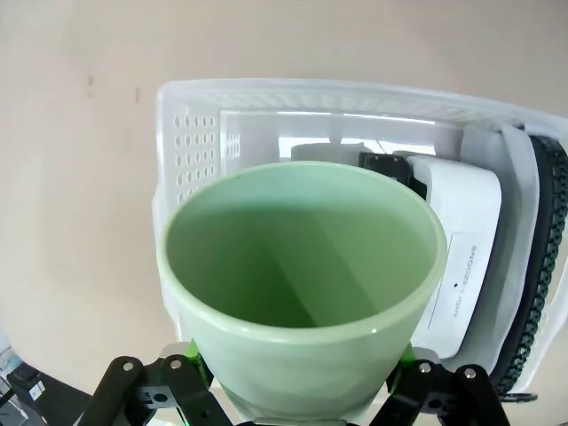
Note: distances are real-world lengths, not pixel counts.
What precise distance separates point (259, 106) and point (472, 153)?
0.15 metres

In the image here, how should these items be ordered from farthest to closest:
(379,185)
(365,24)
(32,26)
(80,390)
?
(80,390) → (32,26) → (365,24) → (379,185)

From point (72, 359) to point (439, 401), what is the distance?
1.742 ft

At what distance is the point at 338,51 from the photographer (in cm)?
20.5

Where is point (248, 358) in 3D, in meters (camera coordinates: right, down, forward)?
(-0.007, 0.033, 0.074)

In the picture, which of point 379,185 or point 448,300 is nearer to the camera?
point 379,185

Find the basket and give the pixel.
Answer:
(191,143)

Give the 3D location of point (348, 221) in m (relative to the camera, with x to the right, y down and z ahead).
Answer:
(0.028, -0.001, 0.126)

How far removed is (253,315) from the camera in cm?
14.7

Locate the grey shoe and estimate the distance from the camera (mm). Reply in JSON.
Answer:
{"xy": [537, 267], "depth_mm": 141}

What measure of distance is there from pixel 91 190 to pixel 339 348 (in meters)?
0.32

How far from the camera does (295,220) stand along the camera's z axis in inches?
5.20

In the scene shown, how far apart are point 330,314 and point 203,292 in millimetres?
64

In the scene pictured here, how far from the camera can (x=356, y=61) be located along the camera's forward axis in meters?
0.20

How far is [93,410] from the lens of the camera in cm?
7.6

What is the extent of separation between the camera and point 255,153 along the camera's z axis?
24.3 cm

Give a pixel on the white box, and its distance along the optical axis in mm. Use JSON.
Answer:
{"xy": [461, 240], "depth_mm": 157}

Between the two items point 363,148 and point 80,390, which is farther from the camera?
point 80,390

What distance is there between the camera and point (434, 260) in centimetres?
7.9

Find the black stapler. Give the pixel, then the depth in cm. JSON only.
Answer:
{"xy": [388, 165], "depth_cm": 18.5}

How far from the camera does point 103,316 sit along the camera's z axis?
35.3 cm
